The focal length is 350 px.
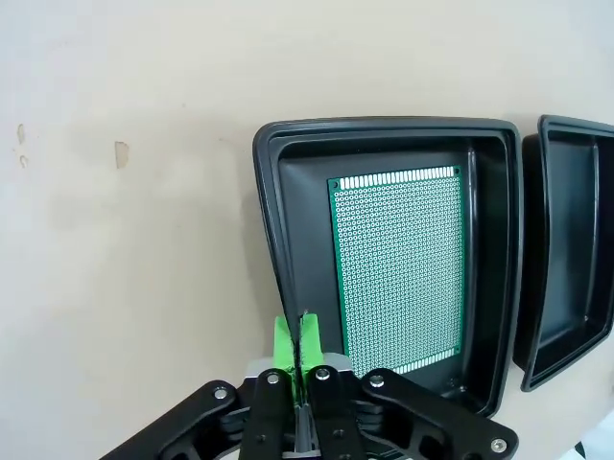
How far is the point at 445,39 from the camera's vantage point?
0.559ft

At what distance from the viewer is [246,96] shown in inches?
5.84

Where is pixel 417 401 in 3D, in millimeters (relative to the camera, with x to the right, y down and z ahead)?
(32, 48, 89)

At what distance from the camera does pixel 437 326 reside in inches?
7.35

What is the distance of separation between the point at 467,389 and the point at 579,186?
7.19 inches

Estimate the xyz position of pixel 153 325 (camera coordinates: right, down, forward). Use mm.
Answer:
(-73, 43, 151)

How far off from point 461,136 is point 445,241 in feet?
0.190

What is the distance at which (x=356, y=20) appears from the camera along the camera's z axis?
0.156 metres

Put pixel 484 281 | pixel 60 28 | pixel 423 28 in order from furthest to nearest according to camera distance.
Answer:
pixel 484 281
pixel 423 28
pixel 60 28

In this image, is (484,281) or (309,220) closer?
(309,220)

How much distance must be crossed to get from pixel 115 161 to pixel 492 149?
0.611 feet

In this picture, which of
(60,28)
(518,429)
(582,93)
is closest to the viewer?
(60,28)

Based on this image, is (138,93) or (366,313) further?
(366,313)

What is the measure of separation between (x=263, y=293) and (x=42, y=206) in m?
0.116

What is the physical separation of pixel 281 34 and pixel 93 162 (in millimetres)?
106

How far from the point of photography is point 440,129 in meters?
0.143

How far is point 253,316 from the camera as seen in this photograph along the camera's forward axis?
0.164 metres

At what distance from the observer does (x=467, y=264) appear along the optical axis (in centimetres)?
18.7

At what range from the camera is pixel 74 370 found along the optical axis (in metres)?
0.143

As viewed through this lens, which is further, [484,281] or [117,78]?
[484,281]

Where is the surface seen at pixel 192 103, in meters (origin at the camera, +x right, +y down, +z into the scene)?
(-0.051, -0.059, 0.143)

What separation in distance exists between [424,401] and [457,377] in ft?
0.439

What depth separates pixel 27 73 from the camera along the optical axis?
116 millimetres
